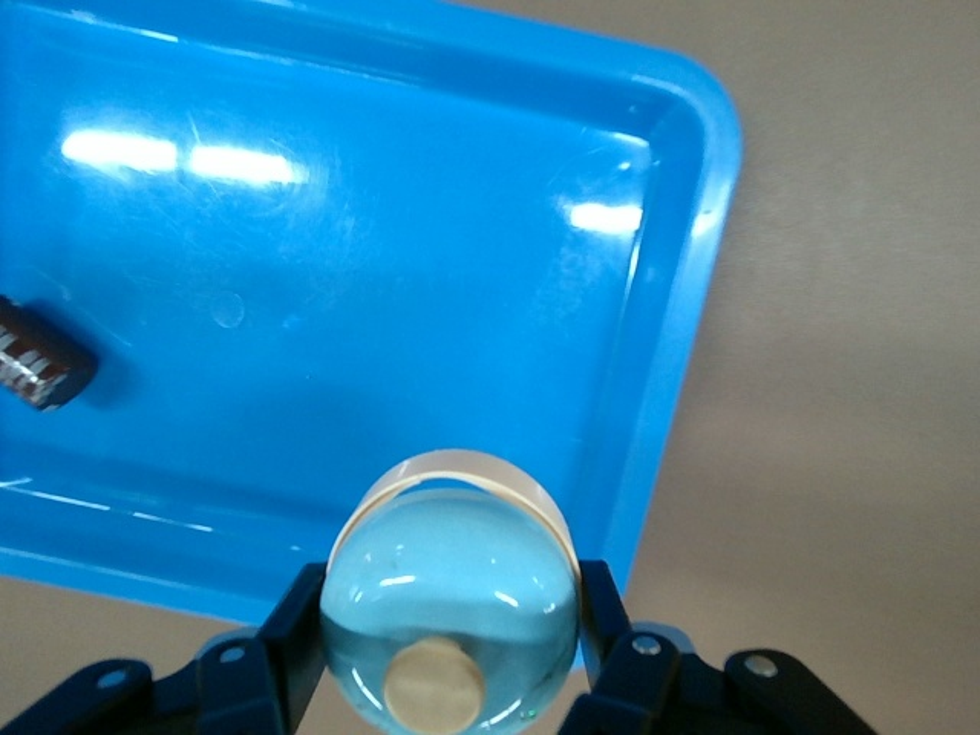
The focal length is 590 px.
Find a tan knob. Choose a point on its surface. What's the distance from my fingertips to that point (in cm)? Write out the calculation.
Where the fingertips would meet: pixel (454, 585), depth ≈ 16.4 cm
Tan knob: pixel (434, 682), depth ≈ 11.3 cm
Forward = object depth − fingertip depth = 11.3 − 16.4 = -5.1 cm
Right of the fingertips ≈ -0.1 cm
Down from the fingertips ≈ 0.0 cm
Straight-line distance = √(forward² + right² + down²) = √((-5.1)² + (-0.1)² + 0.0²) = 5.1 cm
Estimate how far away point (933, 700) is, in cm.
29.6
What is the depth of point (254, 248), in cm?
25.8
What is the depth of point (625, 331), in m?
0.253
